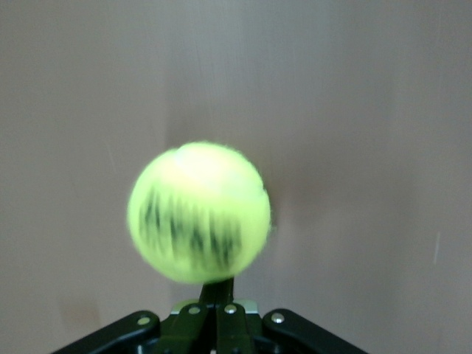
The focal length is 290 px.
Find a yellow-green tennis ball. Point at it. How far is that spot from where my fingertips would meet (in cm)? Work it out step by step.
Where the fingertips would meet: pixel (220, 288), depth ~ 16.4 cm
Yellow-green tennis ball: pixel (199, 206), depth ~ 14.0 cm
Ahead = object depth - fingertip depth = 14.0 - 16.4 = -2.4 cm
Right of the fingertips ~ -0.9 cm
Down from the fingertips ~ -4.9 cm
Distance = sqrt(ahead**2 + right**2 + down**2) = sqrt((-2.4)**2 + (-0.9)**2 + (-4.9)**2) = 5.5 cm
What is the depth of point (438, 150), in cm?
15.7
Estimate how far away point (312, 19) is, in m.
0.153
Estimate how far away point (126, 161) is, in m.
0.177
